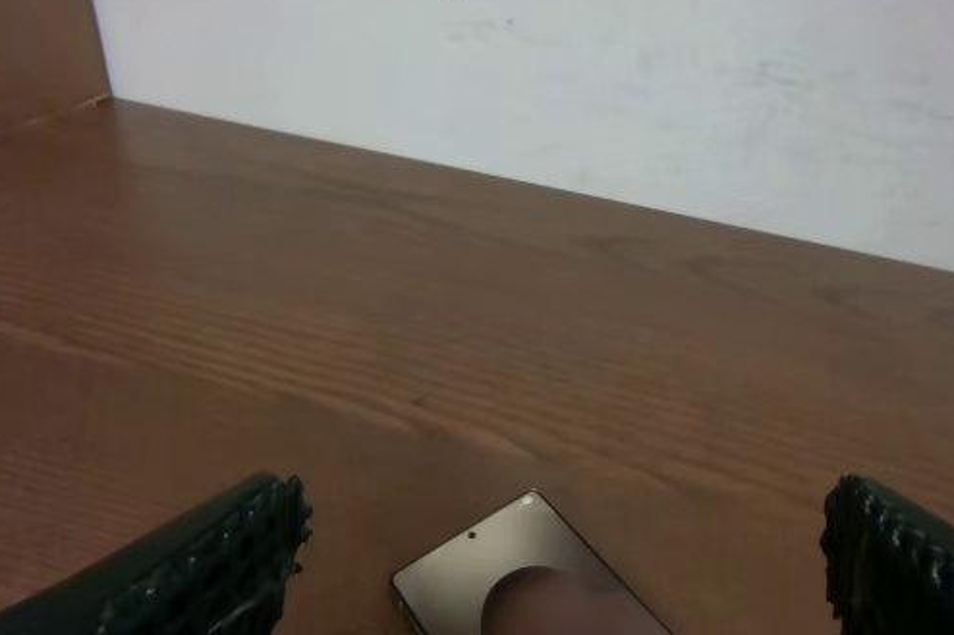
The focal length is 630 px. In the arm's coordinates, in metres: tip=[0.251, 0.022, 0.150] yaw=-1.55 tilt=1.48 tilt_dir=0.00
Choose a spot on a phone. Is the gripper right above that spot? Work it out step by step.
Phone: pixel (516, 579)
Where the gripper would land: below the image
Error right in the image ≈ 0.005 m
Error up in the image ≈ 0.090 m
Image right, in the arm's axes = (cos(yaw), sin(yaw)) = (cos(-1.55), sin(-1.55)) = (0.021, -1.000)
Image up, in the arm's axes = (-sin(yaw), cos(yaw)) = (1.000, 0.021)
Move = error right · image right + error up · image up = 0.005 · (0.021, -1.000) + 0.090 · (1.000, 0.021) = (0.090, -0.003) m
Goal = tip + move = (0.251, 0.022) + (0.090, -0.003) = (0.341, 0.019) m
Distance to move = √(0.090² + (-0.003)²) = 0.090 m
Lined up (within 0.02 m)? 0.090 ≥ 0.02, so no
